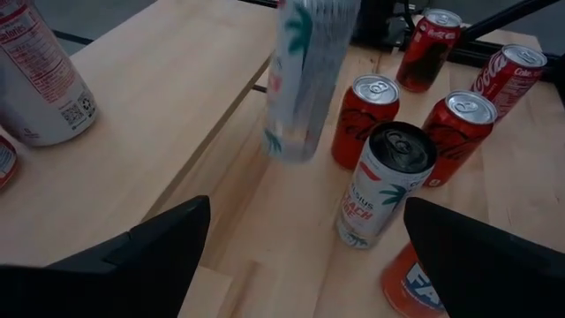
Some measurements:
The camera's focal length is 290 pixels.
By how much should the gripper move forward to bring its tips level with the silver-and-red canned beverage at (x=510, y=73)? Looks like 30.3 centimeters.
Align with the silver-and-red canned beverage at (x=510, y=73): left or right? Right.
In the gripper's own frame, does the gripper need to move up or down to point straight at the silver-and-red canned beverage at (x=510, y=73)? Move the gripper up.
